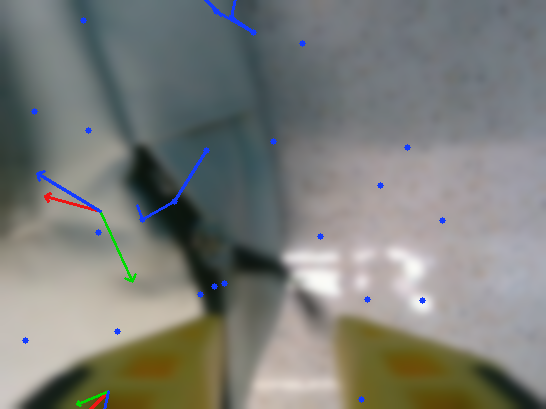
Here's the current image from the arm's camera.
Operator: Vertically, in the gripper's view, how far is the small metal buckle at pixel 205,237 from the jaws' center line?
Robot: Up: 1.9 centimeters.
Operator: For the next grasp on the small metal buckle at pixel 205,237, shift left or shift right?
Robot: Left.
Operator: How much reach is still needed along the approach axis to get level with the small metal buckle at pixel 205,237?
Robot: 1.9 centimeters.
